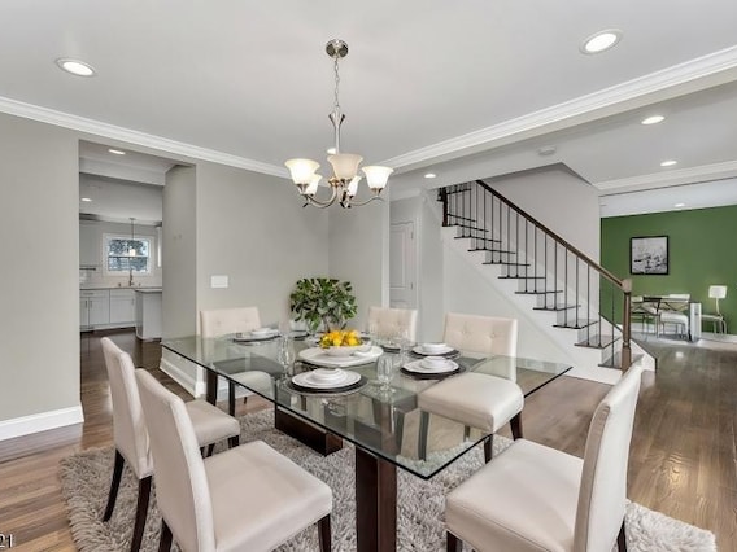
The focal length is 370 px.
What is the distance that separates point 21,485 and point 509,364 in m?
2.98

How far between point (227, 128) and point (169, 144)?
0.74 meters

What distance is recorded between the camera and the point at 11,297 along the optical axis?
8.98 feet

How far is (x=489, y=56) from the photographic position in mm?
2165

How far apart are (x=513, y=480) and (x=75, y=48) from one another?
3041 millimetres

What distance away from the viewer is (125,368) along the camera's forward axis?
153cm

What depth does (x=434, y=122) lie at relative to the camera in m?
3.10

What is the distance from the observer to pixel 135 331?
291 inches

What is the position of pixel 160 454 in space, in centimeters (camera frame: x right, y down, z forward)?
(-71, 60, 124)

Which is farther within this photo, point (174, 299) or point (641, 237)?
point (641, 237)

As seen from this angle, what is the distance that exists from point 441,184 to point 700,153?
257 centimetres

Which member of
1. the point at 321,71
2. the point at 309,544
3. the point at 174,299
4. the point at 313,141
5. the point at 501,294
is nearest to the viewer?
the point at 309,544

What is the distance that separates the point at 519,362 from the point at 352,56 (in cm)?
208

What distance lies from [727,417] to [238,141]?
497cm

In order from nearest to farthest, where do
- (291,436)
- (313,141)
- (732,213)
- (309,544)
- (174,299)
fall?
(309,544)
(291,436)
(313,141)
(174,299)
(732,213)

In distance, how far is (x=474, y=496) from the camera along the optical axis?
1.28m

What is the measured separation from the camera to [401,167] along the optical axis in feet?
13.3

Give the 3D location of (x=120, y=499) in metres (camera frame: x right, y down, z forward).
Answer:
(-1.33, 1.19, 1.95)

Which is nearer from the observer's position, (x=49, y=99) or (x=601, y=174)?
(x=49, y=99)

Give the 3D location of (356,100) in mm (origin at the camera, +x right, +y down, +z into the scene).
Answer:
(-92, -1277, 2694)

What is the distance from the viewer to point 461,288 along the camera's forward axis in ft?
17.9

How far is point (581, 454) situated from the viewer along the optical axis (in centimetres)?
259

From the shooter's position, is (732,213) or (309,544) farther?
(732,213)
